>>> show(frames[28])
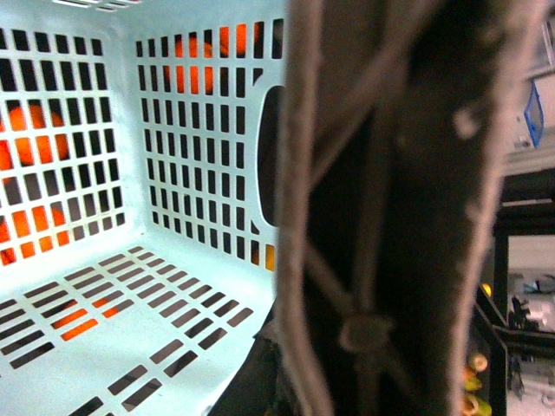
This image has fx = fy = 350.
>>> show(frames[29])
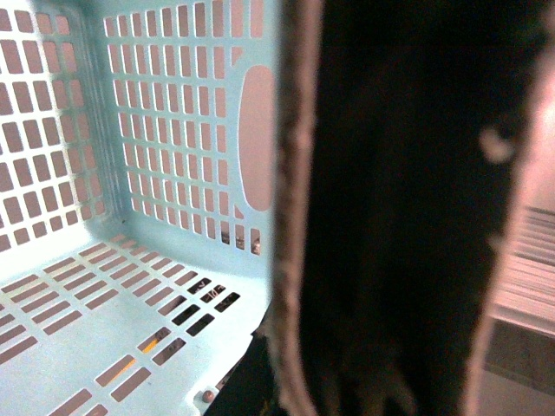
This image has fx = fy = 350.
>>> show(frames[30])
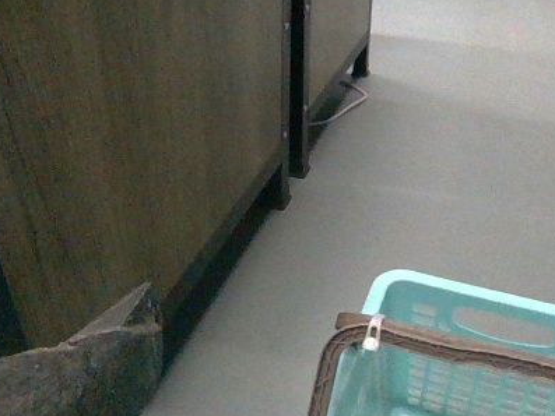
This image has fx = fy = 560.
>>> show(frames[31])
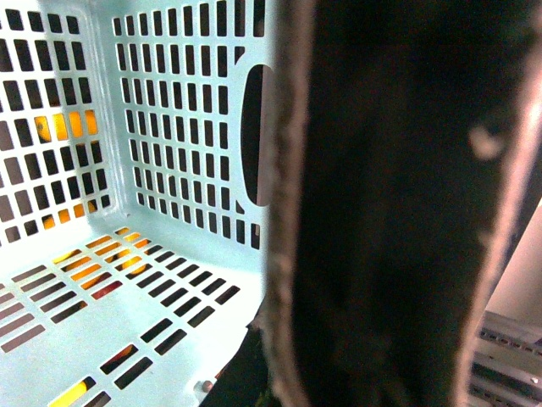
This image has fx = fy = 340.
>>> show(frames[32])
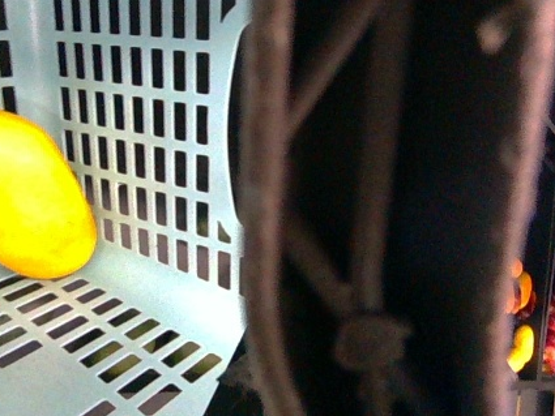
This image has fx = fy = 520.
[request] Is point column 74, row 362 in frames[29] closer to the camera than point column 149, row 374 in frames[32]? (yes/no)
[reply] Yes.
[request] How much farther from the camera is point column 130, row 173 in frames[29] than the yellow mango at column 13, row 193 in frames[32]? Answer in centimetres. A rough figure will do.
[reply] 7 cm.
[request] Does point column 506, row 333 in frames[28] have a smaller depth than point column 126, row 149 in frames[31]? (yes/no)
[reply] Yes.
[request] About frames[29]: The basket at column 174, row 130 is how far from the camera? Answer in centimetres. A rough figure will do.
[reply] 27 cm.
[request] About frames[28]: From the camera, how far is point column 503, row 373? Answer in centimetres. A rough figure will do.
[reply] 9 cm.
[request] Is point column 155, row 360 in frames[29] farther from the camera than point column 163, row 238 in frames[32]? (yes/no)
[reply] No.
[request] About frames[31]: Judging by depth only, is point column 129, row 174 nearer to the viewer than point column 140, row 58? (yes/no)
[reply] No.
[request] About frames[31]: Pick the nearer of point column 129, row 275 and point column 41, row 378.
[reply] Point column 41, row 378.
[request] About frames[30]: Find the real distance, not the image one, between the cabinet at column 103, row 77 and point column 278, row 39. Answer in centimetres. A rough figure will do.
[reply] 48 cm.
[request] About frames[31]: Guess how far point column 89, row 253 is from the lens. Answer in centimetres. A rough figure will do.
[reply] 29 cm.
